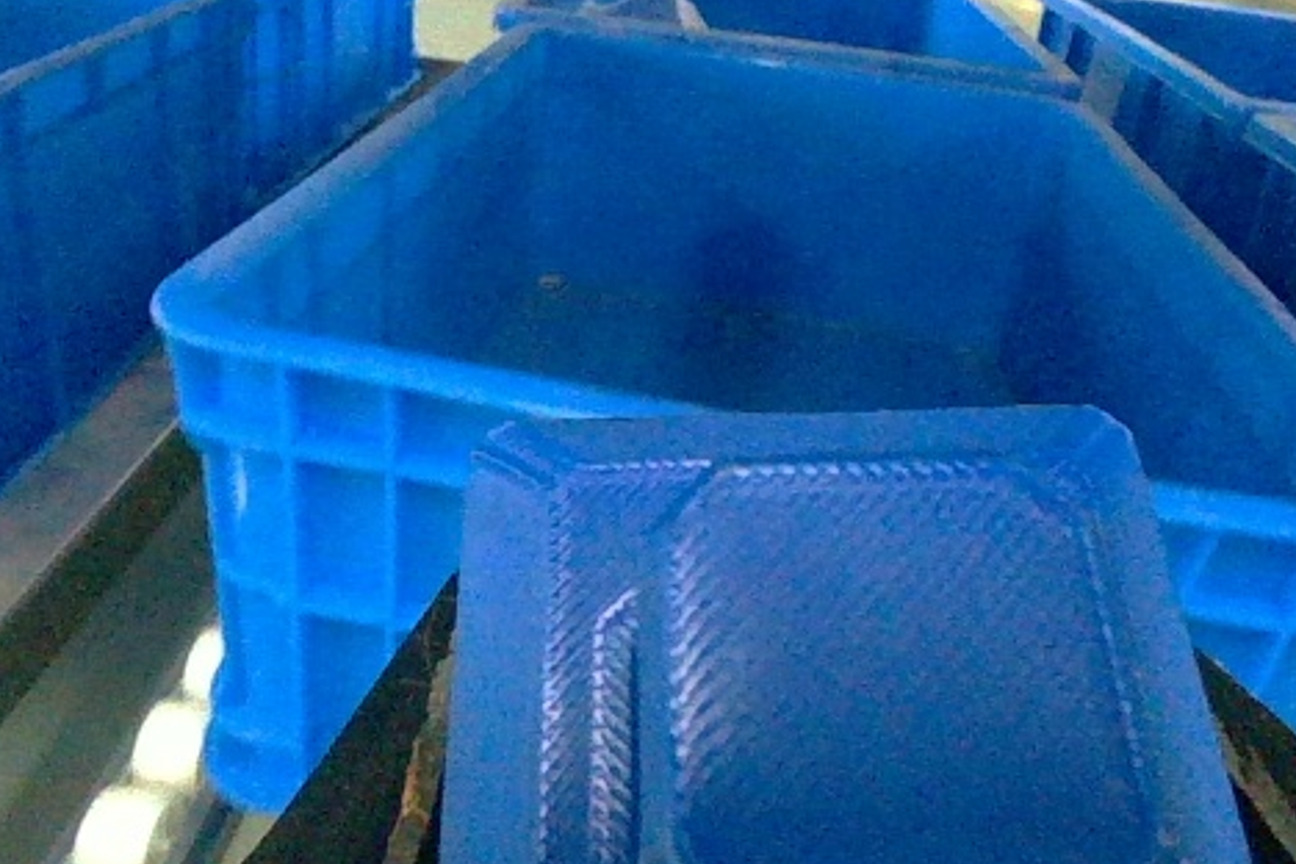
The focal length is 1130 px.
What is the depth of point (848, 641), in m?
0.064
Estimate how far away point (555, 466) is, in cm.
6.8
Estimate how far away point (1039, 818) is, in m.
0.061
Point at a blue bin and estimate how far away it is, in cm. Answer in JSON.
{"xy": [740, 624], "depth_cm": 6.4}
